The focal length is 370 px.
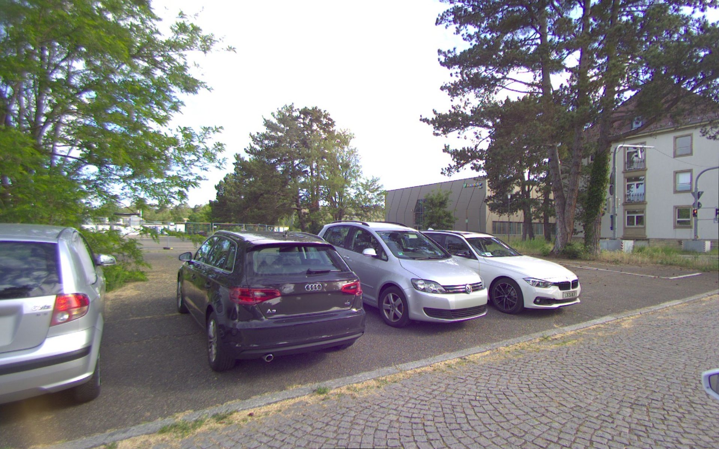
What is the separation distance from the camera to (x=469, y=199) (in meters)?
60.6

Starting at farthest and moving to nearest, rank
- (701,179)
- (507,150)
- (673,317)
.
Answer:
(701,179)
(507,150)
(673,317)

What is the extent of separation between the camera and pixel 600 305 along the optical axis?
761 cm

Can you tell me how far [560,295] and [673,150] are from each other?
142 feet

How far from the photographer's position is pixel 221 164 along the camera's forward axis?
9.14 metres

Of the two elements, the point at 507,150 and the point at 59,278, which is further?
the point at 507,150

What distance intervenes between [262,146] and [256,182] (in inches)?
270

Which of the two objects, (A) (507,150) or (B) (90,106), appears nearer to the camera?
(B) (90,106)

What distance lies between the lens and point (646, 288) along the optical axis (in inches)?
380

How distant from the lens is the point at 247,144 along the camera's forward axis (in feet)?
162

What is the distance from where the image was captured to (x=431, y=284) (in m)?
5.65

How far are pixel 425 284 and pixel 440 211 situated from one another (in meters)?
43.1

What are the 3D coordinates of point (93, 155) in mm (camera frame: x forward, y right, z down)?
(8191, -5974, -1544)

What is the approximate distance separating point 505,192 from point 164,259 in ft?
129

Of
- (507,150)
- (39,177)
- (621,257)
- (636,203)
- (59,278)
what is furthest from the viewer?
(636,203)

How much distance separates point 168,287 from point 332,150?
37210mm

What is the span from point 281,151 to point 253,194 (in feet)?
21.7

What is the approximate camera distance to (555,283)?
678cm

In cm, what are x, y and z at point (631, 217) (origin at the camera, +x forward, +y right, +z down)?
(4109, 2999, -99)

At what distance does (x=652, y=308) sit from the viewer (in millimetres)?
7777

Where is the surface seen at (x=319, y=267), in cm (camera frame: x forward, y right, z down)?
(394, -46, 41)

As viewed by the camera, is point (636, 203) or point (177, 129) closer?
point (177, 129)

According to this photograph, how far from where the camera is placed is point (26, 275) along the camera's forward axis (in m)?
3.04
